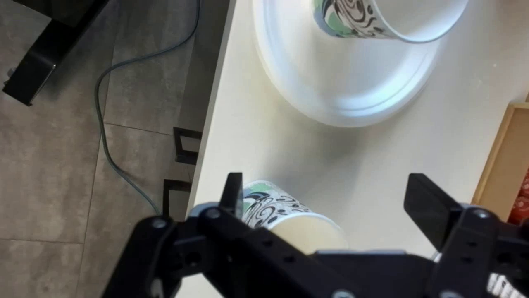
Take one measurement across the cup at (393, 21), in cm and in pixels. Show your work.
Real size ≈ 12.0 cm
Opposite edges: (316, 21), (456, 21)
Apparent size = 456 - 316 = 140 px
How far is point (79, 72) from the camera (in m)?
0.987
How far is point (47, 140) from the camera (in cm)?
101.0
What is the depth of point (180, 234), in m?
0.111
